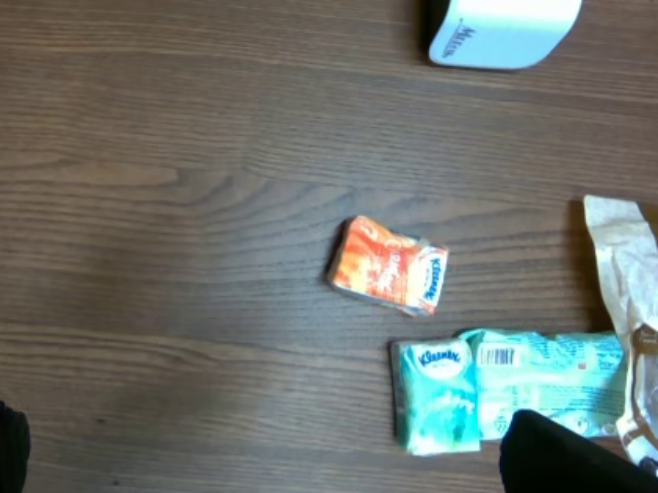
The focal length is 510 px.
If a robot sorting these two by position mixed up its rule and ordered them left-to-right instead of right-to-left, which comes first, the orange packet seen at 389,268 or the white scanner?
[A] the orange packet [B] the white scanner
A
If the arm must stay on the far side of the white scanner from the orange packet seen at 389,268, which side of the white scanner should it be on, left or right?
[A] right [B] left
A
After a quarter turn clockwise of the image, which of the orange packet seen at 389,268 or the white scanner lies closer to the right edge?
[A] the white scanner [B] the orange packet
A
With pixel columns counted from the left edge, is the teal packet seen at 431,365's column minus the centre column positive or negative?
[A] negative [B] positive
B
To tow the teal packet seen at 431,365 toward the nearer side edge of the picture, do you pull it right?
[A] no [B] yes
B
